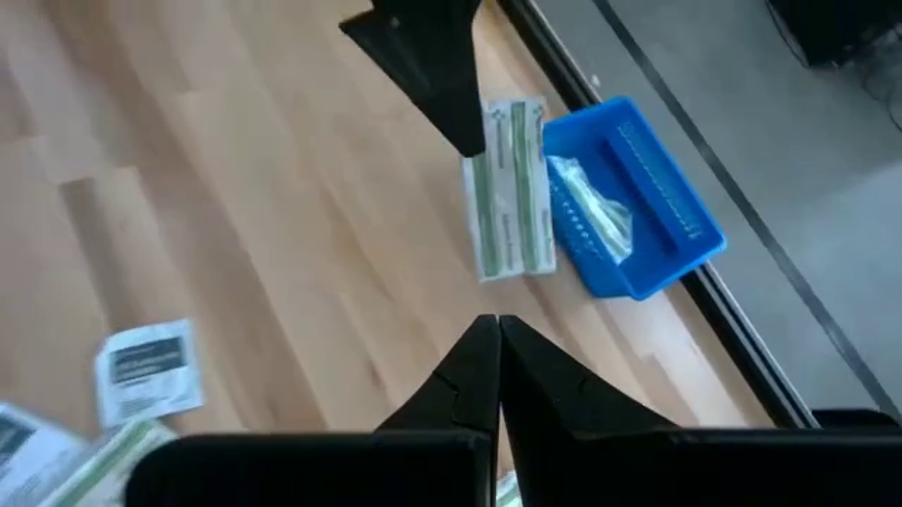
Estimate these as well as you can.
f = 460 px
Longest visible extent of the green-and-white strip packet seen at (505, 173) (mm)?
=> 79
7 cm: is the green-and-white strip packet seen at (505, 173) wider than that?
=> No
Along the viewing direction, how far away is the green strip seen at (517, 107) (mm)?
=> 204
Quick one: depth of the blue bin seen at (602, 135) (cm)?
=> 41.9
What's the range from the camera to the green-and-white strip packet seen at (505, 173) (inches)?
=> 8.1
